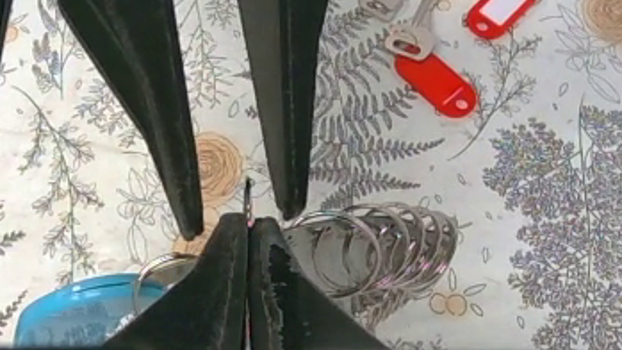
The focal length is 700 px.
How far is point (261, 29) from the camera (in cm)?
16.4
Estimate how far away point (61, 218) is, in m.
0.337
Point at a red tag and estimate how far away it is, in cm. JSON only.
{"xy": [432, 77], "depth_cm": 35.8}
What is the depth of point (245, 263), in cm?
11.5
